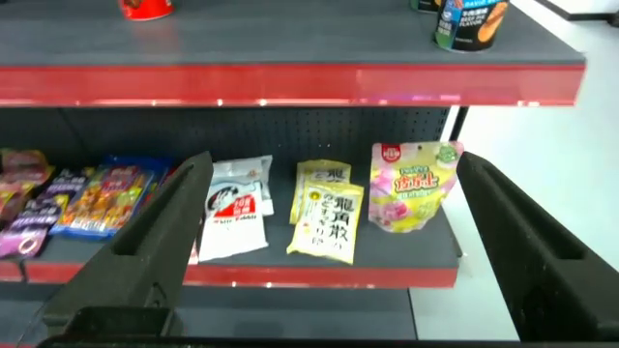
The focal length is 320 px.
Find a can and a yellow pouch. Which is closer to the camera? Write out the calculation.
Can: pixel (469, 20), depth ≈ 30.7 cm
Yellow pouch: pixel (325, 228), depth ≈ 65.6 cm
Depths: 30.7 < 65.6
Answer: can
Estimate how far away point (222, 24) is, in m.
0.413
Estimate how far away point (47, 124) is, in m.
0.767
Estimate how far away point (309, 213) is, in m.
0.681
